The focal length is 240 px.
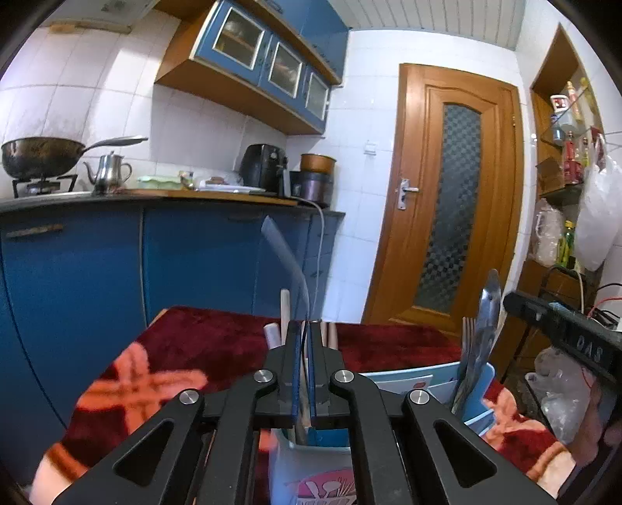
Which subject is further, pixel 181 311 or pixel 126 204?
pixel 126 204

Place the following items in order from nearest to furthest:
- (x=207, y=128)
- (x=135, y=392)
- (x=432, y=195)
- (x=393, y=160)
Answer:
1. (x=135, y=392)
2. (x=207, y=128)
3. (x=432, y=195)
4. (x=393, y=160)

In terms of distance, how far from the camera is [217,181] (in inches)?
35.76

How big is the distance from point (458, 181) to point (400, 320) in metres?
0.906

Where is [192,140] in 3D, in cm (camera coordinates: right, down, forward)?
(-56.2, -61.9, 97.5)

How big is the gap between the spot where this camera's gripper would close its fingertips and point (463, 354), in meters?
0.150

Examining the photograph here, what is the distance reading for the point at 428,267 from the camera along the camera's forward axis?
49.88 inches

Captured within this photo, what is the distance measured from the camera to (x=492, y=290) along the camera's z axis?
161mm

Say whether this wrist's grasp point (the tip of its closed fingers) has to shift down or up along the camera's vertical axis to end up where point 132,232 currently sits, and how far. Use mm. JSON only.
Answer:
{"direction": "up", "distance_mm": 113}

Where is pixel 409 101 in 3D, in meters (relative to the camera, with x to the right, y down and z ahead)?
(0.626, -0.995, 1.097)

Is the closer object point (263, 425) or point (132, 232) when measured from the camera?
point (263, 425)

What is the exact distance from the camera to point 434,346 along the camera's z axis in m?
0.385

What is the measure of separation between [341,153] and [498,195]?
104.1 cm

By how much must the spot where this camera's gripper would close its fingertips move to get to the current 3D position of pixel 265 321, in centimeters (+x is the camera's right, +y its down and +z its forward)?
(-7.0, 6.1, 27.7)

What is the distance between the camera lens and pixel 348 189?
1.481 meters

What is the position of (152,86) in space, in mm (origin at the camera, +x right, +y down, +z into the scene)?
(-678, -794, 668)

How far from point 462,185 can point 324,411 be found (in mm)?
1453

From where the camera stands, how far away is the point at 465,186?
1097 millimetres

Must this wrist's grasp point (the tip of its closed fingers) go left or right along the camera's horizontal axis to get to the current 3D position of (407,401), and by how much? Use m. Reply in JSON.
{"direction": "right", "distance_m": 0.033}

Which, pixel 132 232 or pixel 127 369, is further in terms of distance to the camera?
pixel 132 232

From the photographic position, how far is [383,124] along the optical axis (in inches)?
50.45

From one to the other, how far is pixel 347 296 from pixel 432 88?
1.508 m

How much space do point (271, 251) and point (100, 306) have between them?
26.88 inches

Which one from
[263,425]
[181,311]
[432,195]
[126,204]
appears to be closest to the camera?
[263,425]

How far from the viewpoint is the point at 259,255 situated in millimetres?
918

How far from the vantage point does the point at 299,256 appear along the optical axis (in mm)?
1199

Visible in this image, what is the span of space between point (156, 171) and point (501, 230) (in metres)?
1.826
